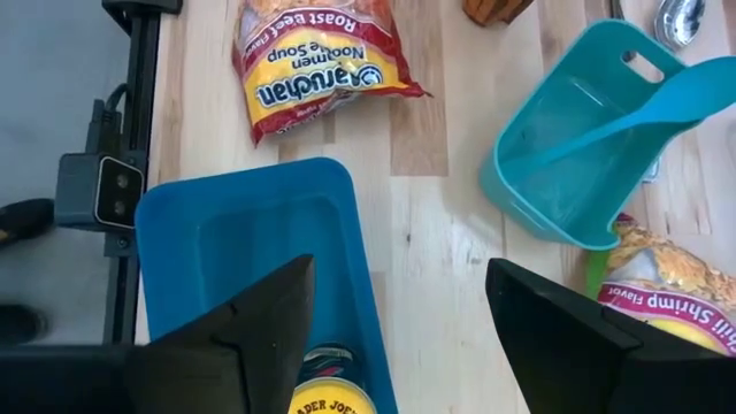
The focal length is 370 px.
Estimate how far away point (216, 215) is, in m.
0.279
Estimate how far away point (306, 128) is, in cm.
29.6
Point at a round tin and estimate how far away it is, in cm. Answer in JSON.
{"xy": [328, 390], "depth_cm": 16.8}
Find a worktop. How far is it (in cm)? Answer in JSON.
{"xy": [443, 265], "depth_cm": 28.6}
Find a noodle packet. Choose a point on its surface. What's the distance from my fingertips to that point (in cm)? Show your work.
Where the fingertips would meet: pixel (404, 272), depth ~ 10.9 cm
Noodle packet: pixel (316, 63), depth ~ 24.8 cm
Forward = object depth - fingertip depth = 24.8 - 10.9 = 13.9 cm
Right of the fingertips ~ -4.5 cm
Down from the fingertips ~ -11.5 cm
Distance = sqrt(forward**2 + right**2 + down**2) = sqrt(13.9**2 + (-4.5)**2 + (-11.5)**2) = 18.6 cm
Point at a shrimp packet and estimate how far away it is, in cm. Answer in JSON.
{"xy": [660, 282], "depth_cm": 25.0}
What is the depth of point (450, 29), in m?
0.318
